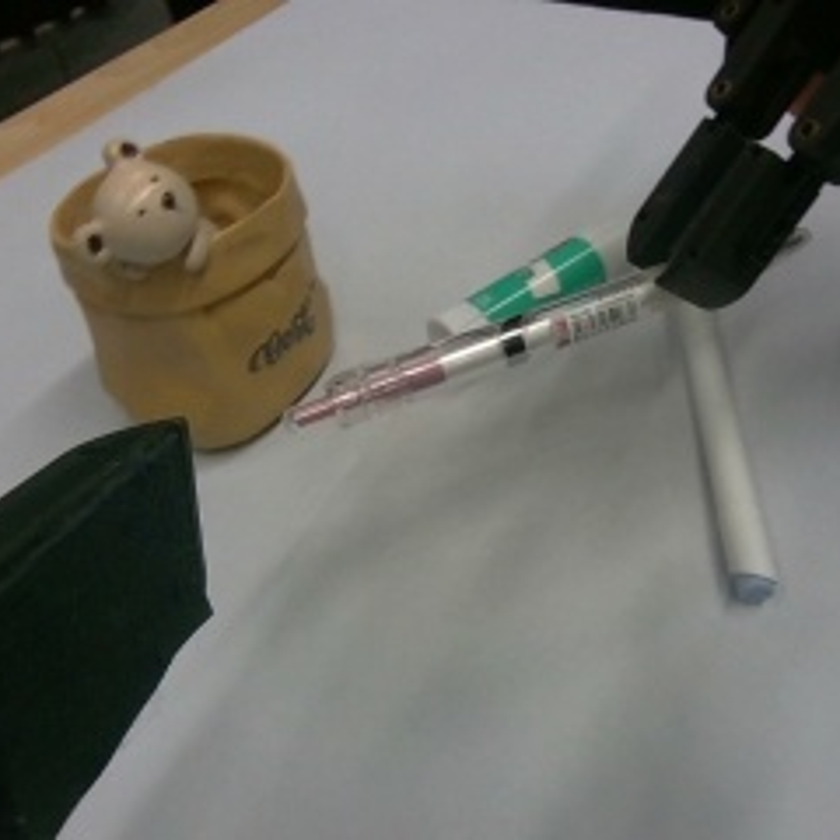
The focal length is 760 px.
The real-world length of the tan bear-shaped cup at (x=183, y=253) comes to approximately 10.5 cm.
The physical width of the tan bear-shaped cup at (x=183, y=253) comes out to 7.3 cm.
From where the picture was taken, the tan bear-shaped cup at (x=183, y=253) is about 21.2 cm away.
